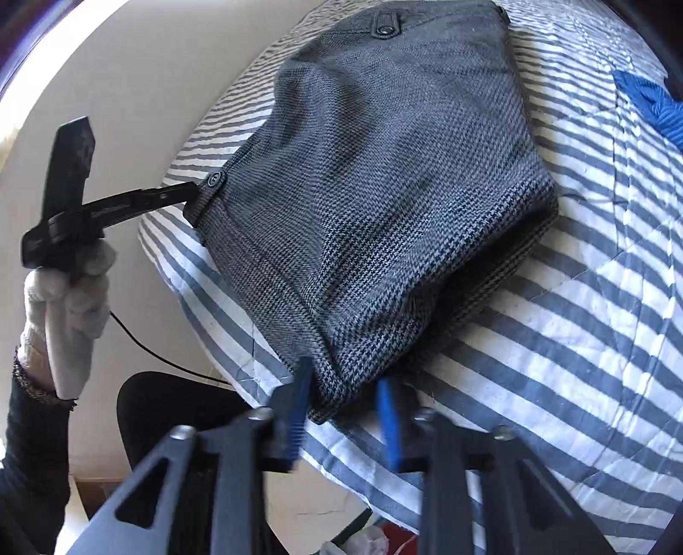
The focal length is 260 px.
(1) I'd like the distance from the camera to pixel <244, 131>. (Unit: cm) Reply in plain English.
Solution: I'd estimate 28.2 cm.
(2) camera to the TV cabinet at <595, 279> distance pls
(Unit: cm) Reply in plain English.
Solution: I can't find the TV cabinet in this picture.
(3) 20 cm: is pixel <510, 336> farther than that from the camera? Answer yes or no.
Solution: No
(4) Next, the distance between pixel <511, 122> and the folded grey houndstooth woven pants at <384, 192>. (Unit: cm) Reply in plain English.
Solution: roughly 7.4 cm
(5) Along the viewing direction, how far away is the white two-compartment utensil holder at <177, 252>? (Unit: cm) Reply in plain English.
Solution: This image doesn't seem to have a white two-compartment utensil holder in it.
